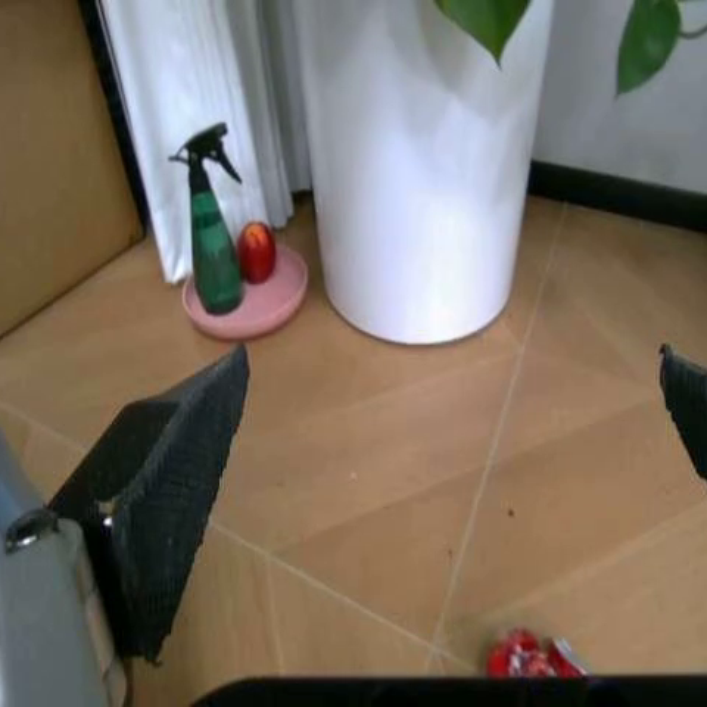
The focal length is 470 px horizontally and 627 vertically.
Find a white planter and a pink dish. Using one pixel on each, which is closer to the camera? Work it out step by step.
White planter: at (421, 128), depth ≈ 58.9 cm
Pink dish: at (270, 302), depth ≈ 81.9 cm
Depths: 58.9 < 81.9
Closer to the camera: white planter
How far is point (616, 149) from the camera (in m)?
0.995
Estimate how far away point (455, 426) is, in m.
0.658
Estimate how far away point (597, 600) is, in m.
0.505
